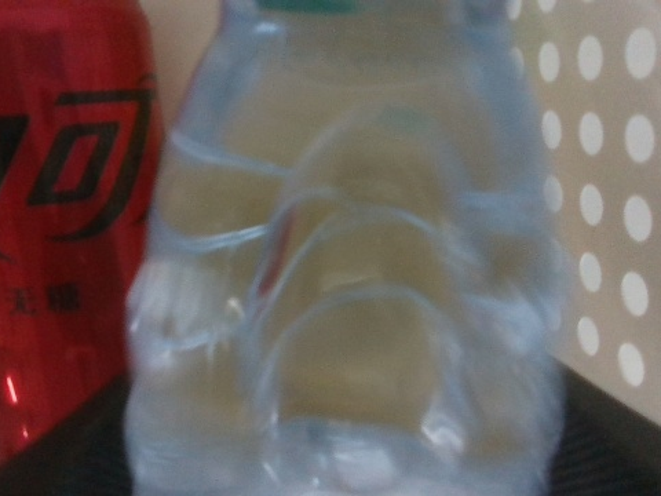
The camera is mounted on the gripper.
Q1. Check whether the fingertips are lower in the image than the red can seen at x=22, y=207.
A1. Yes

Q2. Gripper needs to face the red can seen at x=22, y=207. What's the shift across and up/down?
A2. Left: 0.081 m / up: 0.023 m

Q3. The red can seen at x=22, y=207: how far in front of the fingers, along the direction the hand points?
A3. ~0.056 m

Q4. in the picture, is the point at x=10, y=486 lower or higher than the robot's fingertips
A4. Lower

